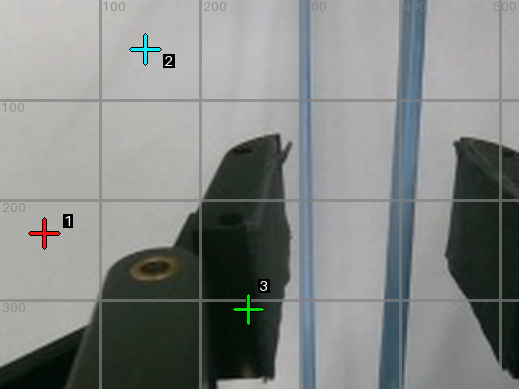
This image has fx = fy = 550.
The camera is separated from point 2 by 25.4 centimeters.
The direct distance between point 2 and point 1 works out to 9.2 centimeters.
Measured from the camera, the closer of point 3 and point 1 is point 3.
